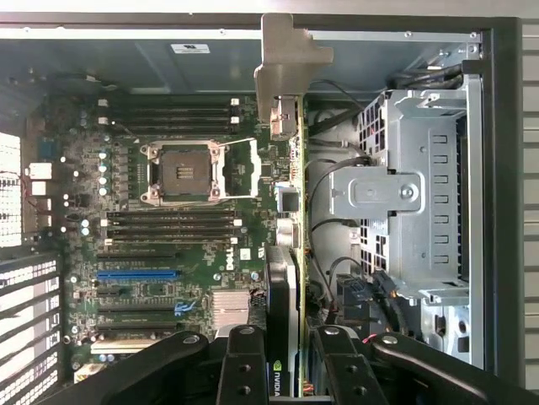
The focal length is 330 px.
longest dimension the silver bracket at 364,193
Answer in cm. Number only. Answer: 8.6
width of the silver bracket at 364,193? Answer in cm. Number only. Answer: 4.9
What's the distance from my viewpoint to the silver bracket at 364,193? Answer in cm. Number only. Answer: 31.0
